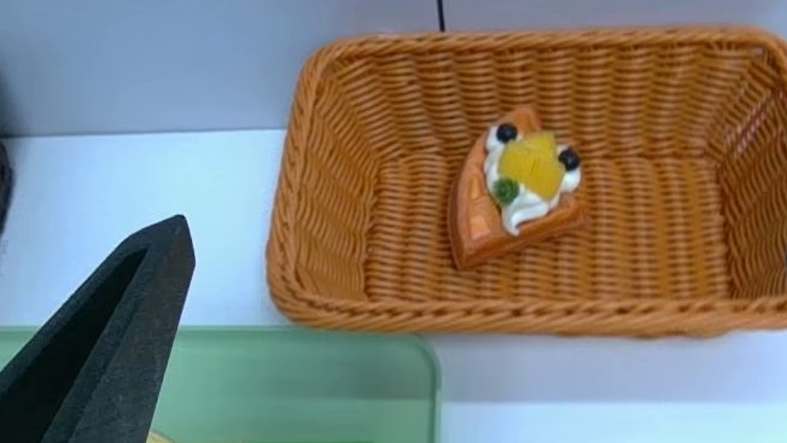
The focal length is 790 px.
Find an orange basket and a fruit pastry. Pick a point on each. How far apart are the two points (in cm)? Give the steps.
Orange basket: at (680, 104), depth ≈ 48.9 cm
Fruit pastry: at (518, 207), depth ≈ 44.8 cm
Gap in the image plane ≈ 12.6 cm
Depth gap = 48.9 − 44.8 = 4.1 cm
Total distance = √(gap in the image plane² + depth gap²) = √(12.6² + 4.1²) = 13.3 cm
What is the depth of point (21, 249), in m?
0.543
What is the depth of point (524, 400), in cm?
45.2
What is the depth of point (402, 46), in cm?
47.9
